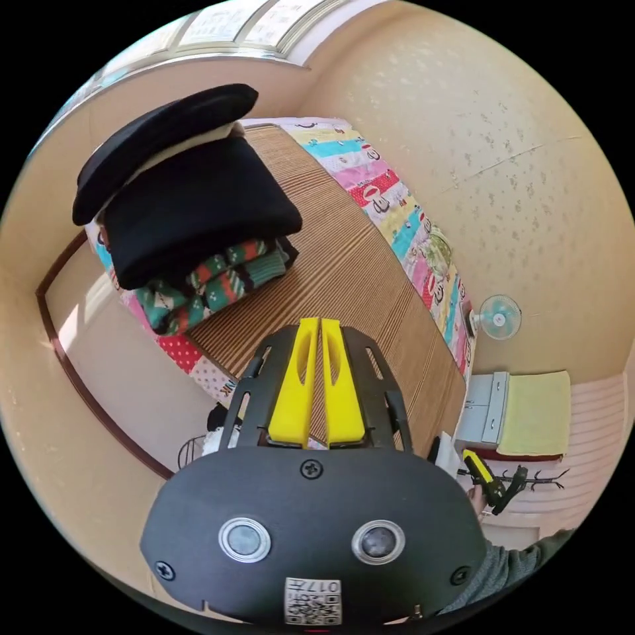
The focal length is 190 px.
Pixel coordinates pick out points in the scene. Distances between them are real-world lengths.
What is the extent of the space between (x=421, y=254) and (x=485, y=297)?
38.22 inches

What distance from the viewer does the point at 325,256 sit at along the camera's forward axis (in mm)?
611

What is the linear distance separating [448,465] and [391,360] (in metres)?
0.828

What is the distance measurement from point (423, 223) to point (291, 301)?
4.169 ft

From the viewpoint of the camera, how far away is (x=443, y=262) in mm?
1132

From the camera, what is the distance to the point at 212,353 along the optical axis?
0.391 meters

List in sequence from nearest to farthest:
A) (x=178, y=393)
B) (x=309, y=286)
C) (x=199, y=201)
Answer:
1. (x=199, y=201)
2. (x=309, y=286)
3. (x=178, y=393)

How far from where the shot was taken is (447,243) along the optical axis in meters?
1.175

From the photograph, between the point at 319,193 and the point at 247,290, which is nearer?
the point at 247,290

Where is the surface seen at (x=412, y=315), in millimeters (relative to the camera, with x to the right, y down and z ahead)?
(458, -40, 853)

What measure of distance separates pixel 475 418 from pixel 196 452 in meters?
2.715

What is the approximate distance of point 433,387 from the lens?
87.0 centimetres

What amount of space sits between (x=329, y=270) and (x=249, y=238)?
0.332m

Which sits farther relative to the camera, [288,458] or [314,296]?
[314,296]

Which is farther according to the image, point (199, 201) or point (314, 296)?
point (314, 296)

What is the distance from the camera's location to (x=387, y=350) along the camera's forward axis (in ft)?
2.307

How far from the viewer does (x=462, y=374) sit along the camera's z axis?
112.5cm

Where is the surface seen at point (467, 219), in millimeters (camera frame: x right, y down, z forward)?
(1148, -805, 1039)

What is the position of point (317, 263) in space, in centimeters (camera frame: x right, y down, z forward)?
(-0.4, -19.4, 59.1)

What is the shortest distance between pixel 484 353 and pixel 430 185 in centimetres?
192.7

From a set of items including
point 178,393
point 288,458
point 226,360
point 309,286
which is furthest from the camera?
point 178,393

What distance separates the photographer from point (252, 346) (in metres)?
0.432

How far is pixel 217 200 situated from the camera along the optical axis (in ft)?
0.867
